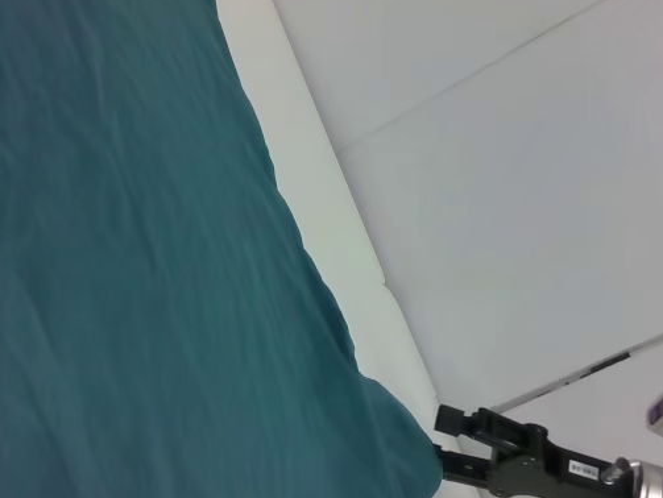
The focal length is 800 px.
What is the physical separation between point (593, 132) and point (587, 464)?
39.6cm

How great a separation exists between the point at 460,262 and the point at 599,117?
0.21m

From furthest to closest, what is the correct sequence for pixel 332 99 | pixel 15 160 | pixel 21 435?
pixel 332 99
pixel 15 160
pixel 21 435

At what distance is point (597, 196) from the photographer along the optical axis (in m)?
0.87

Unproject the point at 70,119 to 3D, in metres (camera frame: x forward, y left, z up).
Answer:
(0.401, 0.130, 0.064)

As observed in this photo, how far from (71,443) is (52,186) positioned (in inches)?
4.85

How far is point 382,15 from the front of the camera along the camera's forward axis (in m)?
1.05

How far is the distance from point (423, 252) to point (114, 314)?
24.92 inches

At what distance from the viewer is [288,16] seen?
1115 millimetres

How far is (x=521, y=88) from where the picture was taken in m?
0.94

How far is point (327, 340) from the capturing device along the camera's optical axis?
1.883 feet

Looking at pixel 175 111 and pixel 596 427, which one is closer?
pixel 175 111

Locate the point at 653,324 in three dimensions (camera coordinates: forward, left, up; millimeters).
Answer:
(814, -322, -76)

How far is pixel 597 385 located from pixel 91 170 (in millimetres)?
608

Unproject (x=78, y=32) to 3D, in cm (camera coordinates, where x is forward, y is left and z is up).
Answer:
(46.2, 14.4, 12.3)

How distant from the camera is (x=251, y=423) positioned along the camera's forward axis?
16.42 inches

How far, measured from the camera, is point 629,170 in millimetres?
856

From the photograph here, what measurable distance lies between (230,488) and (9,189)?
163 millimetres

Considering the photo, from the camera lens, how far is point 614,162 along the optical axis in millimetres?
865

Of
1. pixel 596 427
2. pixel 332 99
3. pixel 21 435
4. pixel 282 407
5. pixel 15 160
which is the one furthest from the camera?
pixel 332 99

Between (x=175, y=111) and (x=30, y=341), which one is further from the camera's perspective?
(x=175, y=111)

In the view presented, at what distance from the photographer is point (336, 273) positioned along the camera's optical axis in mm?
750

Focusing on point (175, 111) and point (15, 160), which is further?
point (175, 111)
